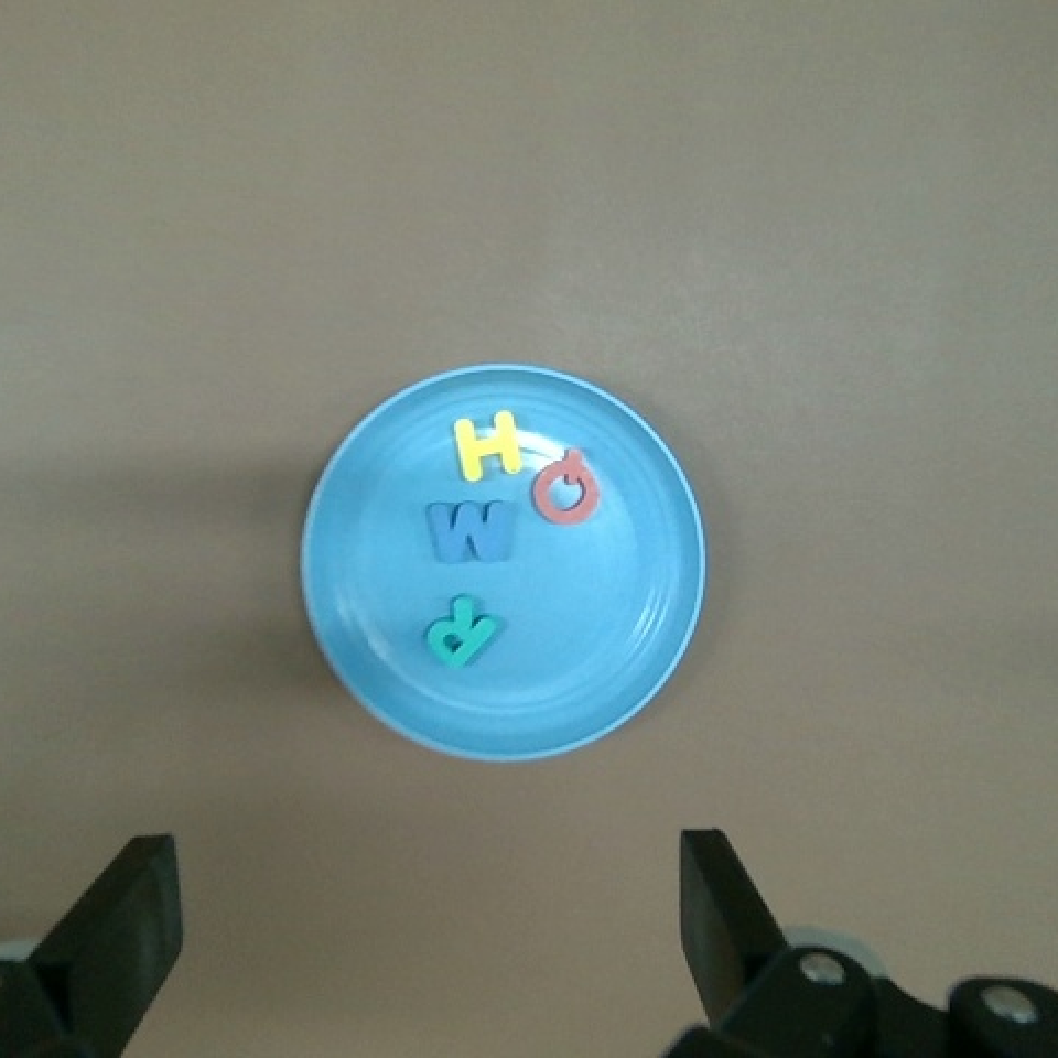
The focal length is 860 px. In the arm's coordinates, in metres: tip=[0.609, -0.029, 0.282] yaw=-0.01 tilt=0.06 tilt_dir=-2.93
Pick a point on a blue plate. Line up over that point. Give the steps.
Blue plate: at (505, 534)
Where the gripper would land: (493, 578)
Gap right in the image ~ 0.007 m
Gap up in the image ~ 0.022 m
Image right, in the arm's axes = (cos(yaw), sin(yaw)) = (cos(-0.01), sin(-0.01)) = (1.000, -0.010)
Image up, in the arm's axes = (-sin(yaw), cos(yaw)) = (0.010, 1.000)
Move = gap right * image right + gap up * image up = 0.007 * (1.000, -0.010) + 0.022 * (0.010, 1.000) = (0.007, 0.022) m
New position = tip + move = (0.609, -0.029) + (0.007, 0.022) = (0.616, -0.007) m
Length of the move = sqrt(0.007**2 + 0.022**2) = 0.023 m
Already lined up (within 0.02 m)? 0.023 >= 0.02, so no
